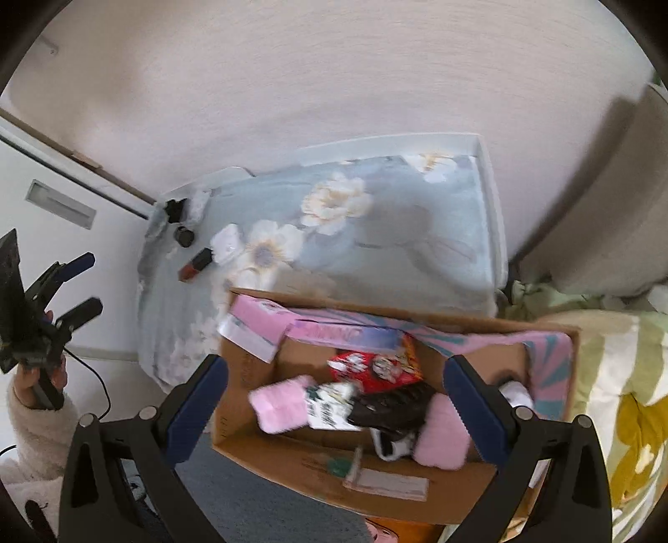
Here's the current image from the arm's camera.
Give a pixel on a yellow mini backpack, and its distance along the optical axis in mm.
Can't see any yellow mini backpack

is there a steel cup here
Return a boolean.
False

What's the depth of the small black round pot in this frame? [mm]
403

